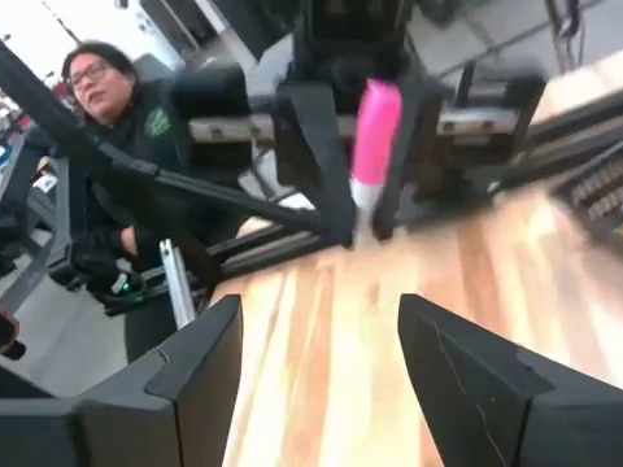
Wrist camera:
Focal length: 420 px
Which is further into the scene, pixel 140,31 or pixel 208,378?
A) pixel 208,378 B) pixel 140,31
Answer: B
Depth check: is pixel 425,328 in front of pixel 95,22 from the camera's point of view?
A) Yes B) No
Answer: A
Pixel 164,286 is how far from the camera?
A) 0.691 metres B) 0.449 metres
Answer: A
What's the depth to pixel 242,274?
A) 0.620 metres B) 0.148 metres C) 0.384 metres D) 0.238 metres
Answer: A
